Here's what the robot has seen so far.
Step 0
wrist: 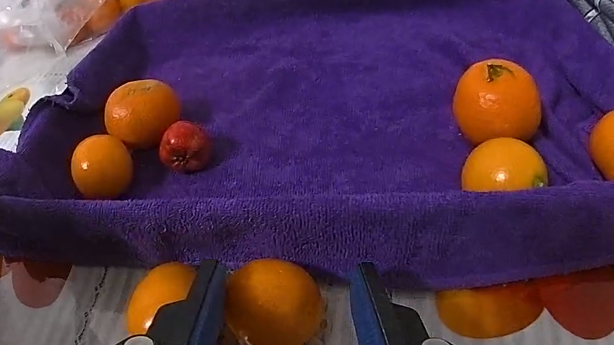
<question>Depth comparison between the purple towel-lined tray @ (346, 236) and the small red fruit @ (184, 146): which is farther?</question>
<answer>The small red fruit.</answer>
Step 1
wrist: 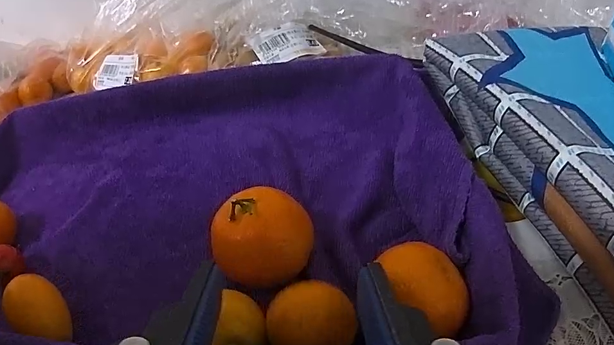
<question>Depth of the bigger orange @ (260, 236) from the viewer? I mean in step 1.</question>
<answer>14.9 cm.</answer>
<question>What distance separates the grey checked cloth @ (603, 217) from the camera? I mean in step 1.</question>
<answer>11.8 cm.</answer>
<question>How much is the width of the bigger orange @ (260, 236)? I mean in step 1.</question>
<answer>4.2 cm.</answer>
